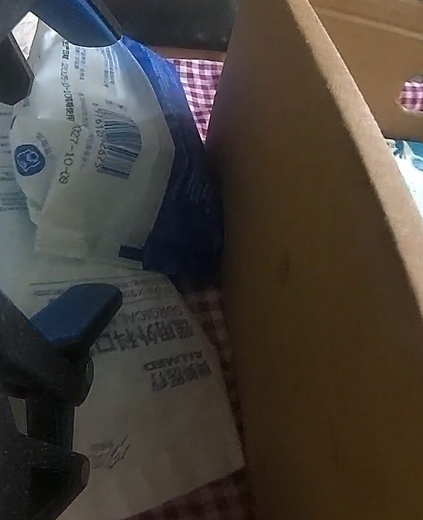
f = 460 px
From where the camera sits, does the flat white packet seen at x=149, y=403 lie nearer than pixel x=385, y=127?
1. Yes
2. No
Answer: 1
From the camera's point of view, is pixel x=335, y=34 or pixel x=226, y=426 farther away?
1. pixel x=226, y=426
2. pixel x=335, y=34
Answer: 2
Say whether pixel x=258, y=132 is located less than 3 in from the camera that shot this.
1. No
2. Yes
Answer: 1
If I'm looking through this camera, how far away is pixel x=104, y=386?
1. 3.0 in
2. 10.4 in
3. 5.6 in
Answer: 3
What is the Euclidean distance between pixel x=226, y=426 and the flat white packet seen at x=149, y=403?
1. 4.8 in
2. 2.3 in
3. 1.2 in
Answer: 3
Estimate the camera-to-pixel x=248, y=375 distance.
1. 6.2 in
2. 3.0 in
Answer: 1
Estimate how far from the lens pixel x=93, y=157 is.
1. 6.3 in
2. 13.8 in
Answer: 1
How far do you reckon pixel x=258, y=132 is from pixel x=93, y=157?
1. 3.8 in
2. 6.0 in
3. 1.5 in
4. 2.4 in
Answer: 4
